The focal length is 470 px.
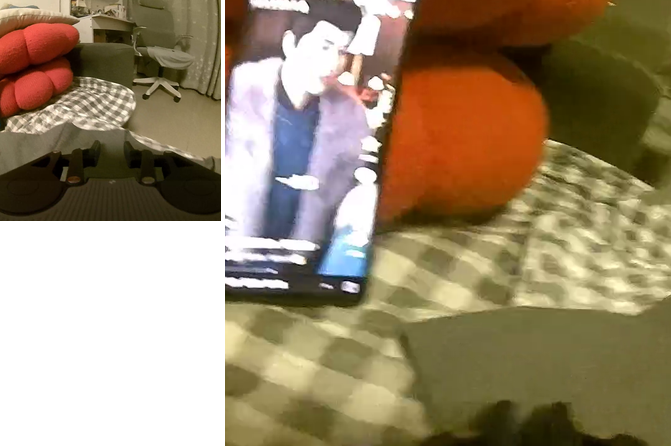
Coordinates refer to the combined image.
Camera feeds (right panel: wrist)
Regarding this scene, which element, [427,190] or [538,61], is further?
[538,61]

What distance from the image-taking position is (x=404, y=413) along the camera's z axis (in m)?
0.155

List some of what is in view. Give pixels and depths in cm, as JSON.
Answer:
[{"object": "grey garment", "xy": [593, 364], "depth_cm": 18.5}, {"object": "lit phone", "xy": [307, 128], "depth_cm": 18.0}]

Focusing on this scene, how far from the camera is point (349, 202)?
19.2cm

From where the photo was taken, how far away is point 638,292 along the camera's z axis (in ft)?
0.926

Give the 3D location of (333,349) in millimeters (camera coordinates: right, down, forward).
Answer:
(-45, 47, 171)

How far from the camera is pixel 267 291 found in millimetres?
187

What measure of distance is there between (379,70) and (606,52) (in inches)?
13.92

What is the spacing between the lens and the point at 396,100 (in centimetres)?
19.0

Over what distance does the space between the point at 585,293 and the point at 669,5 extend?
59.10 inches

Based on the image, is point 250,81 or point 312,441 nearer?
point 312,441

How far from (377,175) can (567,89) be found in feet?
1.026

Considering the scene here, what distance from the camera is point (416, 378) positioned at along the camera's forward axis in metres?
0.168

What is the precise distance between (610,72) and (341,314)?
1.233ft

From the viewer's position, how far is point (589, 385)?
17.4 cm

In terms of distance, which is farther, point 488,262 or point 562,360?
point 488,262

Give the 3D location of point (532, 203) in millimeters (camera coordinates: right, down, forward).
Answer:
(67, -16, 367)

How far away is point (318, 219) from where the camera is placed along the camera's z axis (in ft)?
0.621
